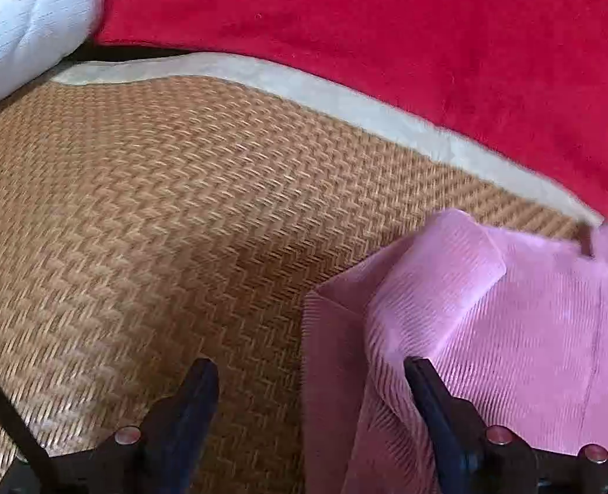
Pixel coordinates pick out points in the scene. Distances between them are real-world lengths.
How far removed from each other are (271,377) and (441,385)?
65mm

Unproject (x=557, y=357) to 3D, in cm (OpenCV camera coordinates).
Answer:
(11.3, 4.7, 12.5)

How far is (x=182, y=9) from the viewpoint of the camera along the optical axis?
276mm

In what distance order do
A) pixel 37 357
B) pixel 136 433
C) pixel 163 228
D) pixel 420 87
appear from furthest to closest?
pixel 420 87 > pixel 163 228 > pixel 37 357 > pixel 136 433

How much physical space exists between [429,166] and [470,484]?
198 mm

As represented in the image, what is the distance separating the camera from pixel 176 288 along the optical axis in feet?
0.466

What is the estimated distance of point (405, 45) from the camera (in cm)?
26.5

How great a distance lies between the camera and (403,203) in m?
0.197

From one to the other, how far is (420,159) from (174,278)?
17.0cm

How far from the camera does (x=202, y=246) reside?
0.155 m

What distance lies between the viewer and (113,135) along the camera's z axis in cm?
18.6

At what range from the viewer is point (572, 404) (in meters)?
0.112

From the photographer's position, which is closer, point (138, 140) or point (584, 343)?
point (584, 343)

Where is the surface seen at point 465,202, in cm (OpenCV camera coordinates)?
(10.2, -2.9, 21.0)

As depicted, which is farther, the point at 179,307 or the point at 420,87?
the point at 420,87

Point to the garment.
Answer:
(545, 338)

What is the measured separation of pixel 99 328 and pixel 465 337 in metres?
0.146

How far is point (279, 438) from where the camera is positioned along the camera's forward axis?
11.8 cm
